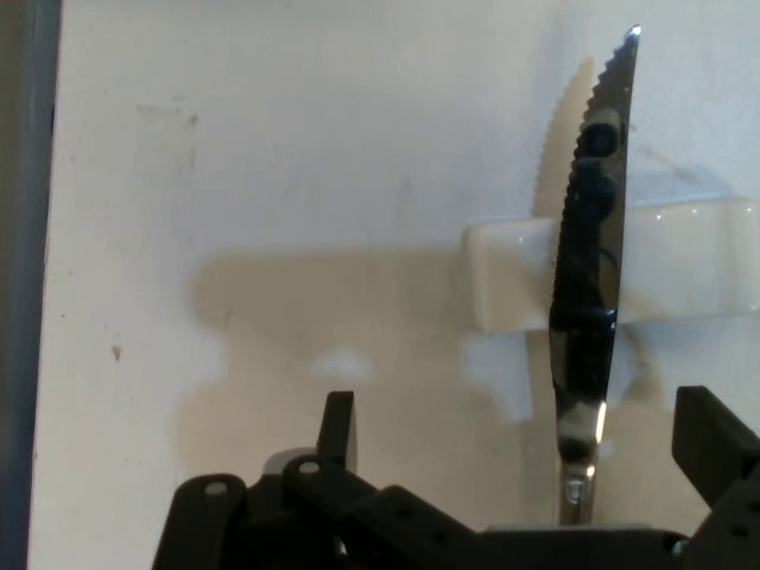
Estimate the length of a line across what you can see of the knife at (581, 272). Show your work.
Real size ≈ 1.7 cm
Edges: (555, 270), (620, 277)
Size in the image = √((620 - 555)² + (277 - 270)²) = 65 px
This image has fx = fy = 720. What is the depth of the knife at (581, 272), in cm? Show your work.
Depth = focal length × real size / size in the image = 720 × 1.7 / 65 = 18.8 cm
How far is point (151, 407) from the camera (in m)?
0.24
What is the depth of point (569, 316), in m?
0.20
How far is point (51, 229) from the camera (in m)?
0.24
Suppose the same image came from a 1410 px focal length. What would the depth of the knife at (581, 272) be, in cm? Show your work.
Depth = focal length × real size / size in the image = 1410 × 1.7 / 65 = 36.9 cm
